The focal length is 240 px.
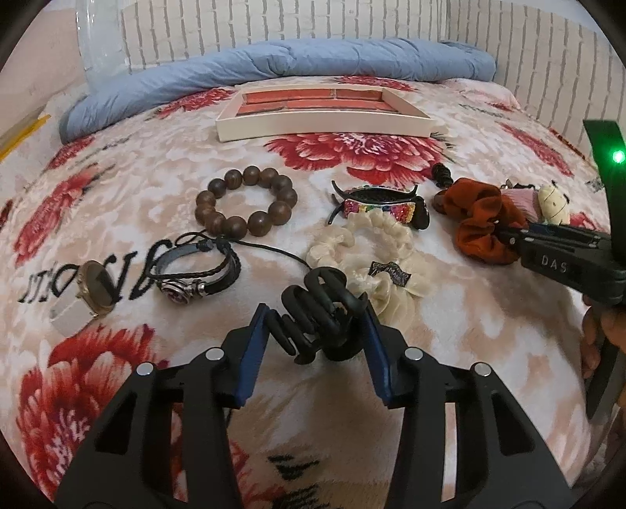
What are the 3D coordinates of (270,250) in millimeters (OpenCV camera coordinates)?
(-31, 1, 176)

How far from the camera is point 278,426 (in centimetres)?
9.4

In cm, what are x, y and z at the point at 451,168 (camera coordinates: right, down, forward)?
(18.6, -10.9, 27.3)

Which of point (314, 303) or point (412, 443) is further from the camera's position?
point (314, 303)

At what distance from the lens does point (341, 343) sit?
10.0 cm

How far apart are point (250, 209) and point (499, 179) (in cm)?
33.4

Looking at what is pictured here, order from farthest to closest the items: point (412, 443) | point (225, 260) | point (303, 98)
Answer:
point (303, 98) > point (225, 260) > point (412, 443)

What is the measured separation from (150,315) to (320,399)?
0.400ft

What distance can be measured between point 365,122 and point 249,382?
0.343 metres

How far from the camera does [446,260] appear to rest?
6.52 inches

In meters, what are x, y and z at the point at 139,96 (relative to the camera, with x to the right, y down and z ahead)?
(-0.612, -0.540, 0.558)

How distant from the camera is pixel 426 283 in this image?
5.57 inches

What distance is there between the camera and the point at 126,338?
0.388 ft

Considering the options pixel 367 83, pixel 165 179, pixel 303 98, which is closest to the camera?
pixel 165 179

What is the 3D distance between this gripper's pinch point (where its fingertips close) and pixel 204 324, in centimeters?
6.8

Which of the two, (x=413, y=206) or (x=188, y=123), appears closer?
(x=413, y=206)

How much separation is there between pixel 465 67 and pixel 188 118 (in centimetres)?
108.8

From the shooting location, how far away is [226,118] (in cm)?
33.8

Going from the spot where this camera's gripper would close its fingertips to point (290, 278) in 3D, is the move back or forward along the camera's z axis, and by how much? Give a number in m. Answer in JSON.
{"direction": "forward", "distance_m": 0.028}

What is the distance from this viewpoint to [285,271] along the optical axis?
0.533 feet

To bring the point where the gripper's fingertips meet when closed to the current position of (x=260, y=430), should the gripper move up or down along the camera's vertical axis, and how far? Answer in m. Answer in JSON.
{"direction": "down", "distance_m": 0.055}

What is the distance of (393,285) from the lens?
0.439 ft

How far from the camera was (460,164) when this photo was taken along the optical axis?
283mm

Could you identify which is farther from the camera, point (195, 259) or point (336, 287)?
point (195, 259)

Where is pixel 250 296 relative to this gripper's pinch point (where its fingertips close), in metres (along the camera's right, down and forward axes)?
(-0.039, -0.005, 0.018)

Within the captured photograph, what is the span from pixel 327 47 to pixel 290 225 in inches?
34.86

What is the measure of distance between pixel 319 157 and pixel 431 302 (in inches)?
8.05
